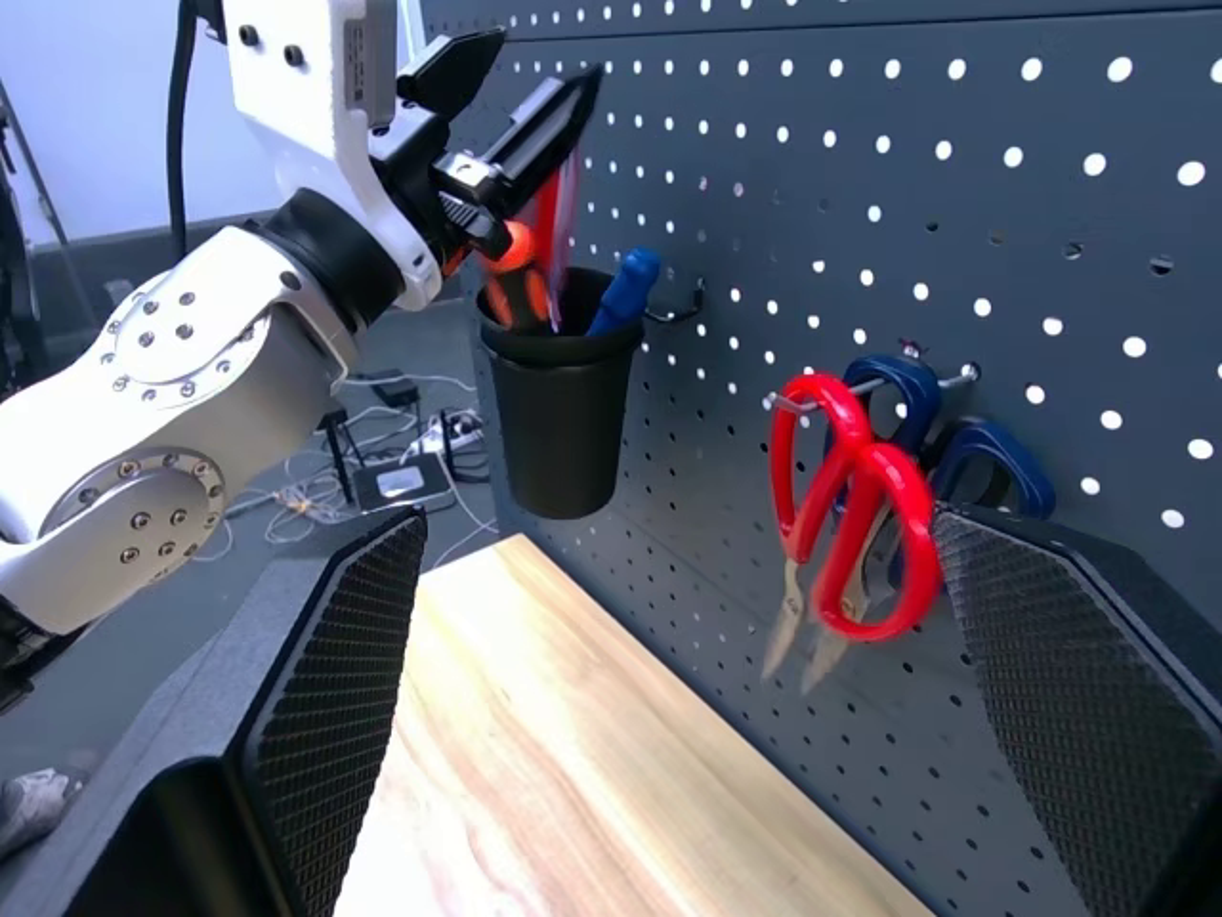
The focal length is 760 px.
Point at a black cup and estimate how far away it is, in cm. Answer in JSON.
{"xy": [562, 383], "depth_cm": 34.1}
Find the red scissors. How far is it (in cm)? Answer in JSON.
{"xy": [875, 472], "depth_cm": 23.7}
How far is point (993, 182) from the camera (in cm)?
22.5
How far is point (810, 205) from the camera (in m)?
0.288
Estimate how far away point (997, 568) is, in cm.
9.1
